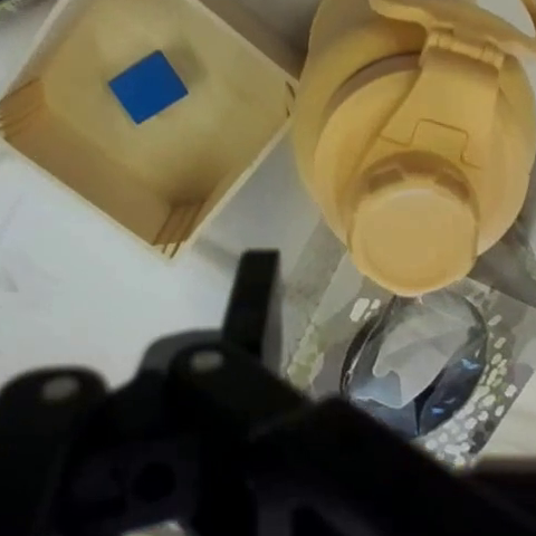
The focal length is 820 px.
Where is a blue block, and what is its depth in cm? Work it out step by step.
Position in the image: (146, 87)
Opposite edges: (122, 105), (175, 70)
Span in pixels = √((175 − 122)² + (105 − 70)²) = 64 px
Physical span ≈ 3.6 cm
Depth = focal length × physical span ÷ span in pixels = 820 × 3.6 ÷ 64 = 46.1 cm
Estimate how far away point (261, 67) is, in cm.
46.8
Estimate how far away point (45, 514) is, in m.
0.086
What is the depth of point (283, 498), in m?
0.093
